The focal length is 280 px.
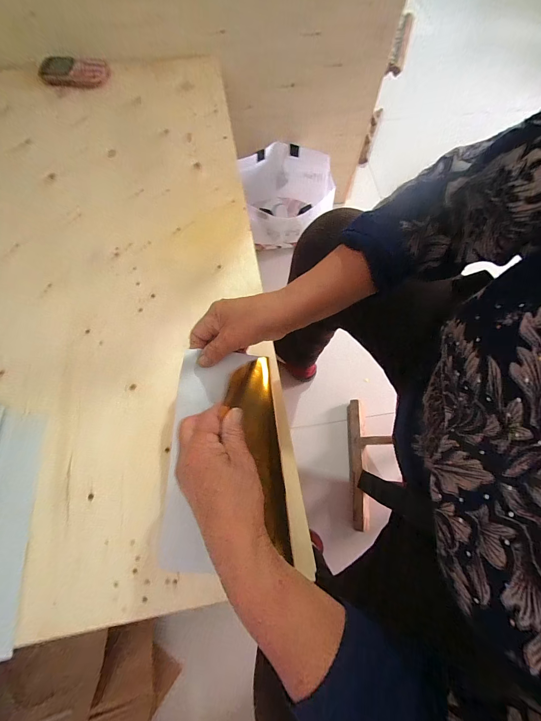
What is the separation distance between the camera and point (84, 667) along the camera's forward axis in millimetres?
570

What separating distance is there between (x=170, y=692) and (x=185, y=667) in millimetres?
43

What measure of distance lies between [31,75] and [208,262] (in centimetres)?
63.2

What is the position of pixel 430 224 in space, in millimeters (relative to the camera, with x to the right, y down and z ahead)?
(149, -127, 266)

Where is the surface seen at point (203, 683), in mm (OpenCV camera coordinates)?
(-143, 697, 614)

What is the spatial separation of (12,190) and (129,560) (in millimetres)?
626

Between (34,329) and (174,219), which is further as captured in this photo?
(174,219)

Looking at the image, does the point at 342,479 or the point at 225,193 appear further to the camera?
the point at 342,479

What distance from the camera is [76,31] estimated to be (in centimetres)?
60.2

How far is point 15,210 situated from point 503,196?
2.232 feet

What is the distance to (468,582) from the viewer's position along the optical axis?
0.637 feet

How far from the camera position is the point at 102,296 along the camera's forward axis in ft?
1.411

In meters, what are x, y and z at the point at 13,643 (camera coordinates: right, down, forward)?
(-0.268, 0.295, 0.297)

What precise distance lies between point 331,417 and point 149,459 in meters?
0.538

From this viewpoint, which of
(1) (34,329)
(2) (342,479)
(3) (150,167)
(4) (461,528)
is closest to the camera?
(4) (461,528)

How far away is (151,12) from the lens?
58.6cm

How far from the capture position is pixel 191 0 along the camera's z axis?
569 millimetres

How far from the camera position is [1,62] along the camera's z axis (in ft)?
2.024

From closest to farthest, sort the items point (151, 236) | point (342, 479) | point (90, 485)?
1. point (90, 485)
2. point (151, 236)
3. point (342, 479)

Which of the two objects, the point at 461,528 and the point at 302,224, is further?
the point at 302,224

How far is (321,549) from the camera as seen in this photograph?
0.640 m

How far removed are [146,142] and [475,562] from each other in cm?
75.1

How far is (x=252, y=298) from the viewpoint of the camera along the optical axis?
12.03 inches
